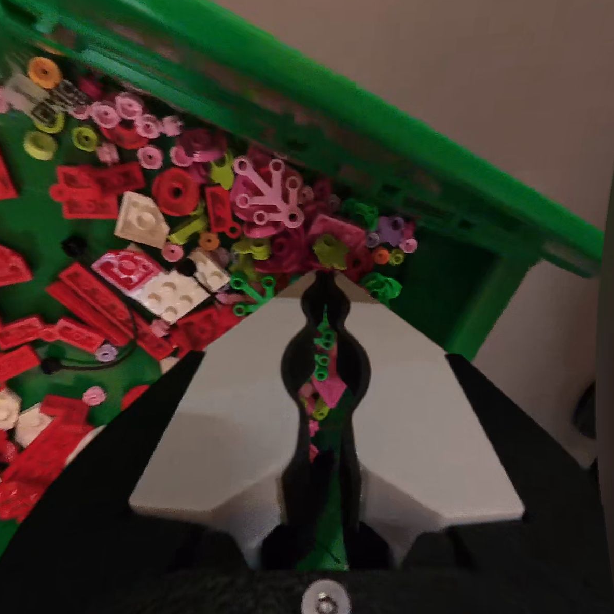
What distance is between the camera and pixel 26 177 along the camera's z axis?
138 mm

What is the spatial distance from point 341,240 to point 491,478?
0.115 m

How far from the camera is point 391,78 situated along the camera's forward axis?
15.7 cm

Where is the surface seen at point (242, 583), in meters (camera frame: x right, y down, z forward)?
(-0.008, 0.034, 0.051)

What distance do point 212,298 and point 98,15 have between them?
11.5 cm

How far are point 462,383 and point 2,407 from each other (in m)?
0.168

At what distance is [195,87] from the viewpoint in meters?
0.080

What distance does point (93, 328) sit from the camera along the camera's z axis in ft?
0.522

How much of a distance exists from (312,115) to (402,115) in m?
0.014

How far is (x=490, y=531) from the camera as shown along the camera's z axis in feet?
0.197

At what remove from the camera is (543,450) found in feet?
0.235

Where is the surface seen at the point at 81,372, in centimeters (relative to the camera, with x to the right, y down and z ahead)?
(-8.9, 2.6, 17.0)

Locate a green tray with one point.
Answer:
(308, 121)

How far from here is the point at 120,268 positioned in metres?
0.148

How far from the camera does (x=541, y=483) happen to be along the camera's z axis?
0.066 metres
